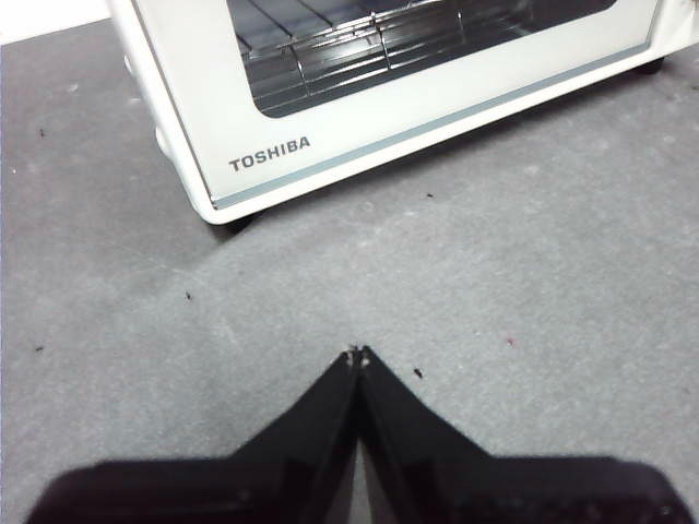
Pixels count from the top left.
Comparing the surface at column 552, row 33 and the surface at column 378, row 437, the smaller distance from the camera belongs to the surface at column 378, row 437.
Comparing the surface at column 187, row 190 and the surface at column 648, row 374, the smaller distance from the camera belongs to the surface at column 648, row 374.
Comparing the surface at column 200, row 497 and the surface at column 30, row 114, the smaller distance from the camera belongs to the surface at column 200, row 497.
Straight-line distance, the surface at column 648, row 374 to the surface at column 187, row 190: 8.4in.
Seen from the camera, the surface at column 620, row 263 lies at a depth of 9.2in.
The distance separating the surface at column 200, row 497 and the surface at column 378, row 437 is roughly 1.7in.
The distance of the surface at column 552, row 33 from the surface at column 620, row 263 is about 5.2in.
